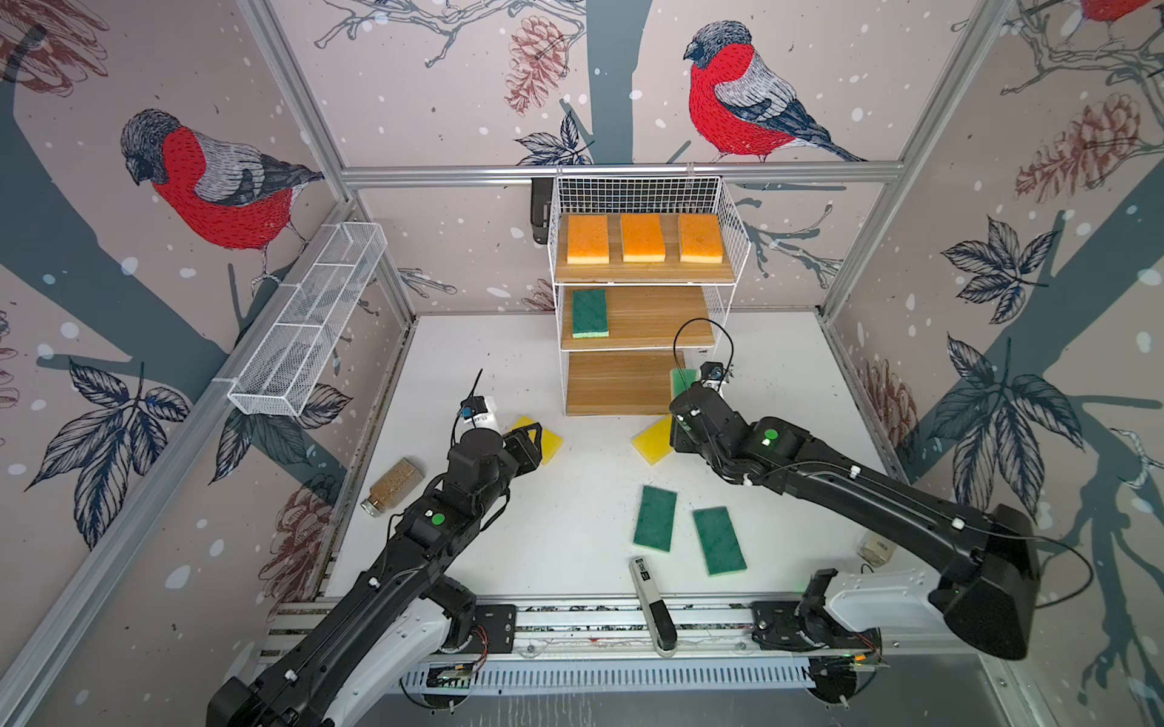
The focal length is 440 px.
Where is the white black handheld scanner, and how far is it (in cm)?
(663, 634), 69.3 cm
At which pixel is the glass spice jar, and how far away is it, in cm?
(400, 480), 87.8 cm
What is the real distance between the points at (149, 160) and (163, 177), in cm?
2.4
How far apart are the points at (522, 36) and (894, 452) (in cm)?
115.9
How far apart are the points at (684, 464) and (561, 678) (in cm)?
44.6
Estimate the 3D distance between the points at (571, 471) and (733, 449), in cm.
46.0
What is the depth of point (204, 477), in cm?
65.2
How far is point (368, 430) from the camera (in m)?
1.060
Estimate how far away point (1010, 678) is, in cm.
70.4
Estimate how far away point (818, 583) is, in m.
0.689
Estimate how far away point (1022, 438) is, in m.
0.687
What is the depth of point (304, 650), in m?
0.435
